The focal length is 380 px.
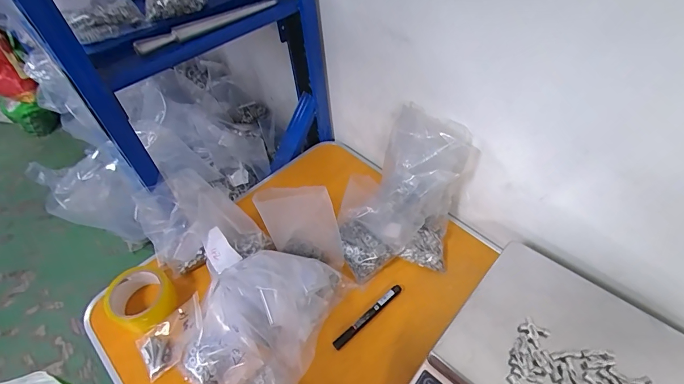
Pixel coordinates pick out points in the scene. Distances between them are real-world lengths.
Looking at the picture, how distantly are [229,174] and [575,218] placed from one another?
2.357 feet

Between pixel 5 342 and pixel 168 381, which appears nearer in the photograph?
pixel 168 381

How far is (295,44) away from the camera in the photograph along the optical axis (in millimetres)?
722

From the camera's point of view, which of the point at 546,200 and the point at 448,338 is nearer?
the point at 448,338

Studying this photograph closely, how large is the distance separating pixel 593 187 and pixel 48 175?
1.633 metres

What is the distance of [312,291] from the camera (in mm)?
574

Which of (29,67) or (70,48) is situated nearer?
(70,48)

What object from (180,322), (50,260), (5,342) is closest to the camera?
(180,322)

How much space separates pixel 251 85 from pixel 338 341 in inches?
30.99

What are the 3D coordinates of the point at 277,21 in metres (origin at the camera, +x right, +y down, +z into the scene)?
(-0.110, -0.290, 0.650)

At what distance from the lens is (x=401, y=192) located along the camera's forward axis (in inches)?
25.41

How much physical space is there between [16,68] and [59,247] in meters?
0.868

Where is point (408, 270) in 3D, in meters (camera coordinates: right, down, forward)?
(0.114, 0.136, 0.663)

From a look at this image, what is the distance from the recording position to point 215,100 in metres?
1.047

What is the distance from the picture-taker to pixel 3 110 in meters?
1.884

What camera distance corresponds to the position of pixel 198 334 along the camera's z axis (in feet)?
1.918

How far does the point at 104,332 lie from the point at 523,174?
706mm

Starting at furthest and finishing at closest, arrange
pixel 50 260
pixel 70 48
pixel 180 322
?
1. pixel 50 260
2. pixel 180 322
3. pixel 70 48

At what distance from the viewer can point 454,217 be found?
706 mm

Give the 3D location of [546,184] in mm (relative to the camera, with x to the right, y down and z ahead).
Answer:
(287, -11, 538)

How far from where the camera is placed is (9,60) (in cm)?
171.6

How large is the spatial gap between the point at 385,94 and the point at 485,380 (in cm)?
58.2

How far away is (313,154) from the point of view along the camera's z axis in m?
0.837
